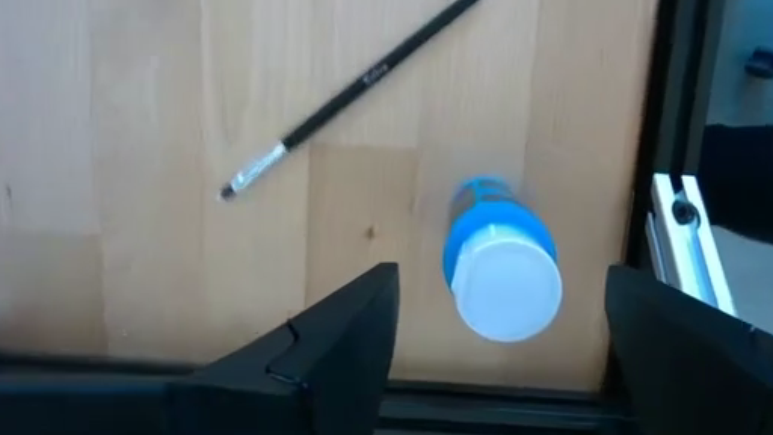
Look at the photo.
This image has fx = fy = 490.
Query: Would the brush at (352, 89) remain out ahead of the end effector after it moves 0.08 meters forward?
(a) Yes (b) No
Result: (a)
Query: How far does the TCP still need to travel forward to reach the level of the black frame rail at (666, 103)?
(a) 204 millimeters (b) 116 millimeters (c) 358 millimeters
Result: (b)
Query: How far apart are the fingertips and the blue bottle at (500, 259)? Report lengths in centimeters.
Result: 1.1 centimeters
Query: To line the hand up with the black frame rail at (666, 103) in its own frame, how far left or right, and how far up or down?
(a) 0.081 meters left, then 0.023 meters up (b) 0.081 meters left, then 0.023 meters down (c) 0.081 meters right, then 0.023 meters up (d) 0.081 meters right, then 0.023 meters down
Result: (c)
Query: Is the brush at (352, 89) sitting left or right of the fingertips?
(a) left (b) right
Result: (a)
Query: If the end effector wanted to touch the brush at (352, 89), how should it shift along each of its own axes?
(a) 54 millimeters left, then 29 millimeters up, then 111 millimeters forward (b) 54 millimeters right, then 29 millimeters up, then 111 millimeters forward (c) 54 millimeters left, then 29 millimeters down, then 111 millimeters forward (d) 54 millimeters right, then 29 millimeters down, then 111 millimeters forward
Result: (a)
